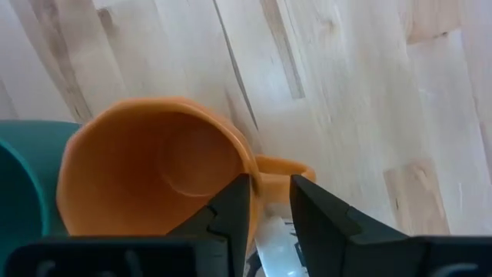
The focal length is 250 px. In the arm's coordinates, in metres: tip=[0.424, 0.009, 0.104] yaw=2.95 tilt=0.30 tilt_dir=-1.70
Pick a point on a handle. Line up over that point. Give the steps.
Handle: at (288, 166)
Spot straight below the gripper: (269, 179)
Error right in the picture ≈ 0.013 m
Error up in the picture ≈ 0.001 m
Picture right, in the arm's axes = (cos(yaw), sin(yaw)) = (cos(2.95), sin(2.95)) = (-0.982, 0.190)
Picture up, in the arm's axes = (-sin(yaw), cos(yaw)) = (-0.190, -0.982)
Move = error right * picture right + error up * picture up = 0.013 * (-0.982, 0.190) + 0.001 * (-0.190, -0.982) = (-0.013, 0.001) m
Target = tip + move = (0.424, 0.009) + (-0.013, 0.001) = (0.411, 0.010) m
Distance to move = sqrt((-0.013)^2 + 0.001^2) = 0.013 m
Already lined up (within 0.02 m)? 0.013 < 0.02, so yes
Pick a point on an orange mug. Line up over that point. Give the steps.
Orange mug: at (154, 173)
Spot straight below the gripper: (269, 179)
Error right in the picture ≈ -0.080 m
Error up in the picture ≈ -0.008 m, ignoring height (the point only appears above the landing spot because of the viewpoint)
Picture right, in the arm's axes = (cos(yaw), sin(yaw)) = (cos(2.95), sin(2.95)) = (-0.982, 0.190)
Picture up, in the arm's axes = (-sin(yaw), cos(yaw)) = (-0.190, -0.982)
Move = error right * picture right + error up * picture up = -0.080 * (-0.982, 0.190) + (-0.008) * (-0.190, -0.982) = (0.080, -0.007) m
Target = tip + move = (0.424, 0.009) + (0.080, -0.007) = (0.504, 0.002) m
Distance to move = sqrt(0.080^2 + (-0.007)^2) = 0.080 m
Already lined up (within 0.02 m)? 0.080 >= 0.02, so no
